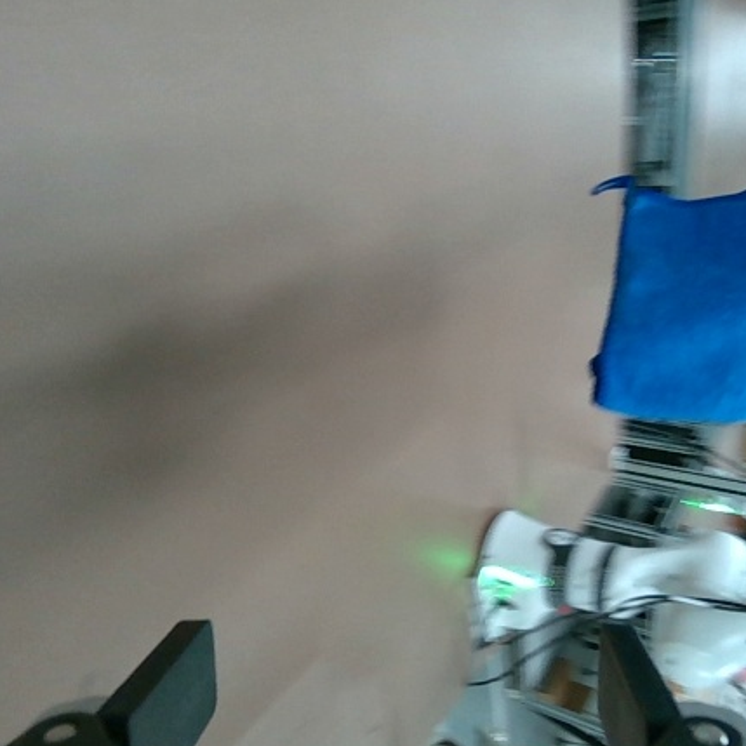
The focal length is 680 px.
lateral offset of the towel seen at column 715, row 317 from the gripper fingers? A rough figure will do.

right: 190mm

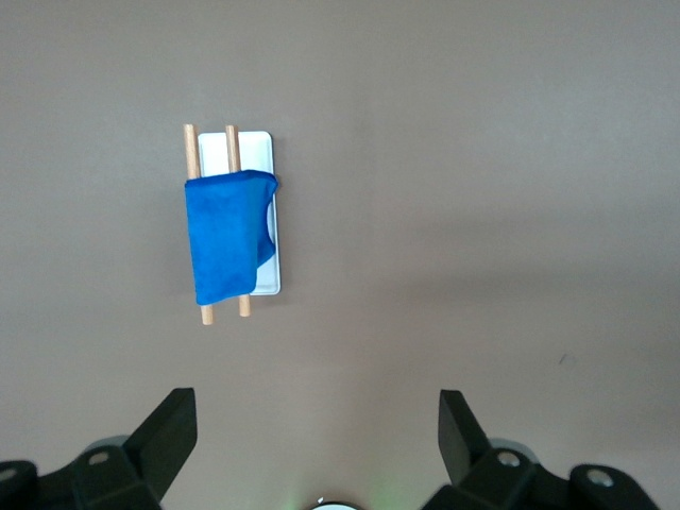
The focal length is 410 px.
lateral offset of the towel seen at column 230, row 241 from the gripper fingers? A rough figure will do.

left: 130mm

